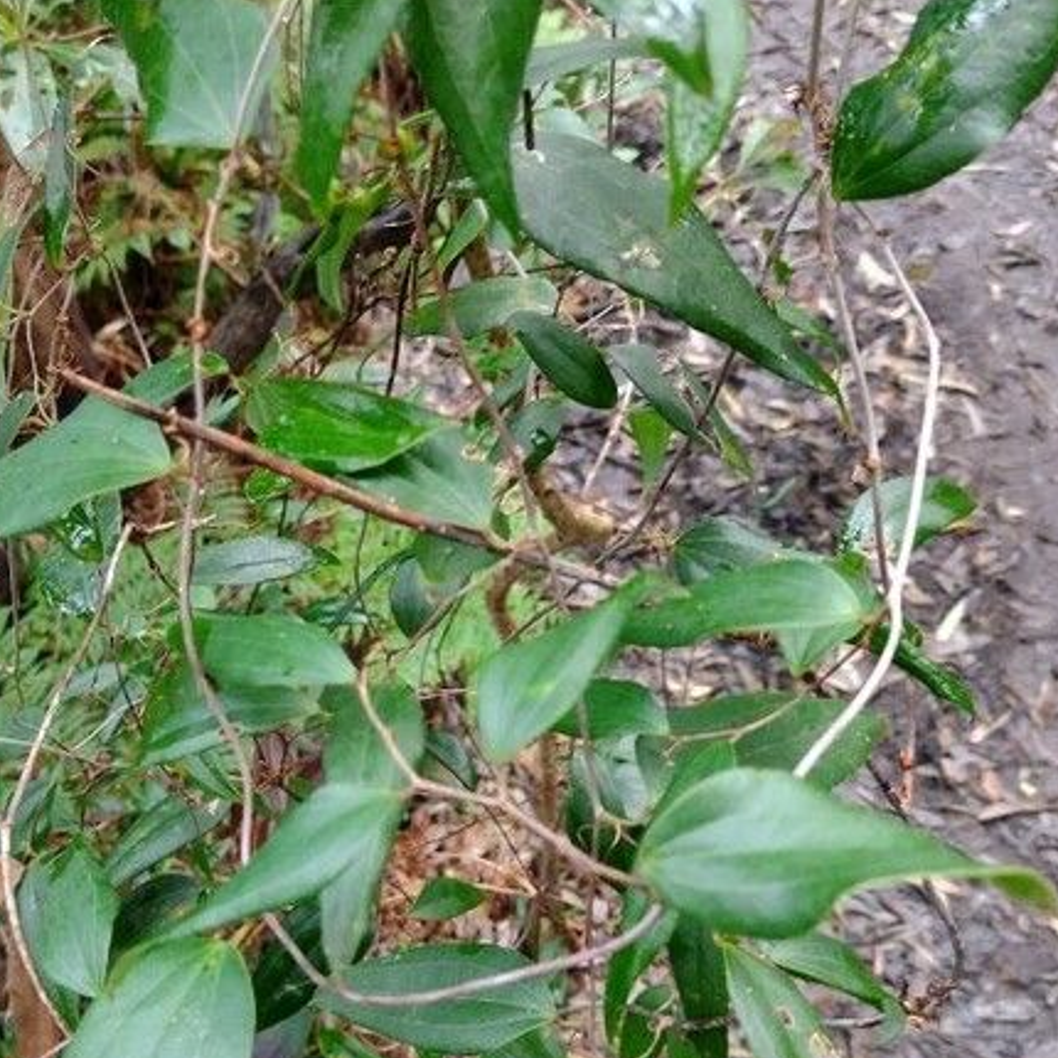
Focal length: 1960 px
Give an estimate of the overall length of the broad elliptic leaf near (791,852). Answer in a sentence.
I'd guess 77 millimetres.
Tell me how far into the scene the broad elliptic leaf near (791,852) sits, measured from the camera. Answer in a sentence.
Its depth is about 370 millimetres.
